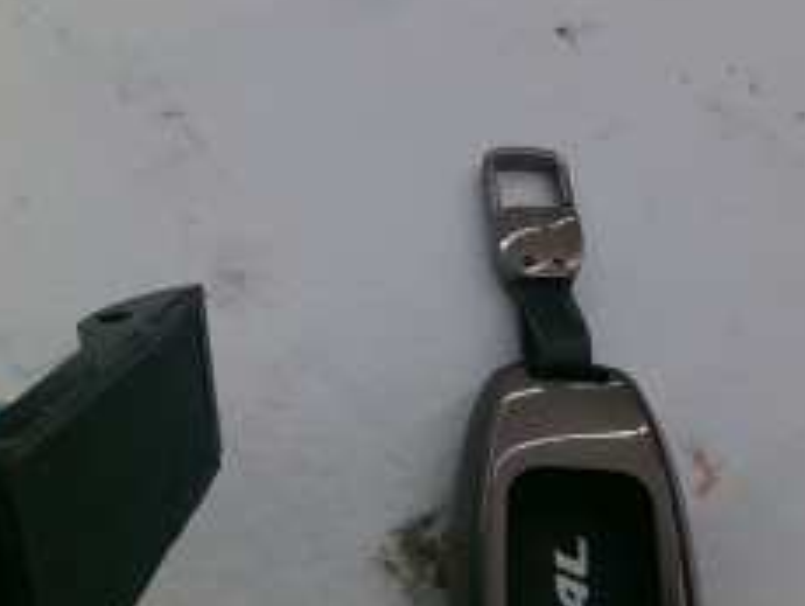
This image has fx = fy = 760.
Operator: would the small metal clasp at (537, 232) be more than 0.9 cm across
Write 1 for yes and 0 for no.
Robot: 1
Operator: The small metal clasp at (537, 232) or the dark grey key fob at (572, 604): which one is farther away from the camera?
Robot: The small metal clasp
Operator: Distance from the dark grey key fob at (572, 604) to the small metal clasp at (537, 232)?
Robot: 0.083 m
